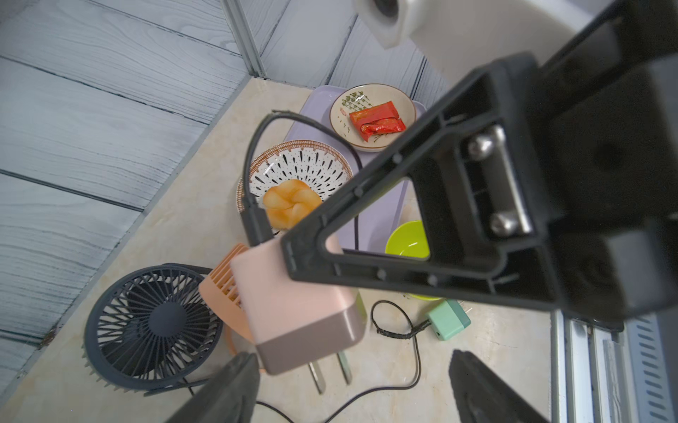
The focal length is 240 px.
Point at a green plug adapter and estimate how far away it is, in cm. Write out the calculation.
Pixel: (448, 318)
Edge pixels: (433, 329), (462, 308)
Size in pixels = √((462 - 433)² + (329 - 308)²) = 36 px
True size ≈ 4.8 cm
Distance = focal length · true size / size in pixels = 240 · 4.8 / 36 = 32.0 cm
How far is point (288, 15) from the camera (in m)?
0.483
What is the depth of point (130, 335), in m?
0.248
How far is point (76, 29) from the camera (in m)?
0.342
